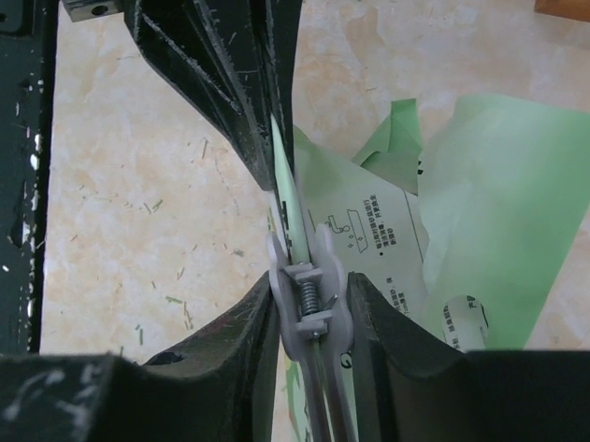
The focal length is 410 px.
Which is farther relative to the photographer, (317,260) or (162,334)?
(162,334)

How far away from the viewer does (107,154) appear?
34.5 centimetres

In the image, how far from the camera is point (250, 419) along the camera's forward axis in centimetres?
8.1

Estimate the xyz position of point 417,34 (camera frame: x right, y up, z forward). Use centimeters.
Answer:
(9.5, 14.5, 30.7)

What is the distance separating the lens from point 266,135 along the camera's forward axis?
156 millimetres

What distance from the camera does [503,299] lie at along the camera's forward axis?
0.156m

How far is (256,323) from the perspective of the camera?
98 mm

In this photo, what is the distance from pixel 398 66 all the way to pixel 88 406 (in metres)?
0.324

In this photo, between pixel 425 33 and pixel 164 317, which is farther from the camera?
pixel 164 317

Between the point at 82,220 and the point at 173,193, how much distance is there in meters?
0.081

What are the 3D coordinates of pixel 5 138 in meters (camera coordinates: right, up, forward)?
(-0.237, 0.068, 0.351)

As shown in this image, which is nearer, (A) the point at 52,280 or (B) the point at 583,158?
(B) the point at 583,158

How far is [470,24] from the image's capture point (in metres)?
0.301

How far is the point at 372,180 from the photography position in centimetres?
20.6

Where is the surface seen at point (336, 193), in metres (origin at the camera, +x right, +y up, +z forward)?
(0.022, 0.014, 0.208)

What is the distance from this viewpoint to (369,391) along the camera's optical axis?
0.085 meters

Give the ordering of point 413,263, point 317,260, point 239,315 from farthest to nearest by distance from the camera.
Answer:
point 413,263 > point 317,260 > point 239,315

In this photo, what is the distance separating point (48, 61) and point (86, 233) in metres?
0.142

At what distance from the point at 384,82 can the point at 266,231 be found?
152 mm

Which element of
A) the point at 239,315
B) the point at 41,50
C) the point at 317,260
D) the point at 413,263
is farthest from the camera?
the point at 41,50

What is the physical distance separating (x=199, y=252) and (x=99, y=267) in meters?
0.088

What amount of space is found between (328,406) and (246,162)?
10.4 cm

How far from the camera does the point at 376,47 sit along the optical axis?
31.1 centimetres
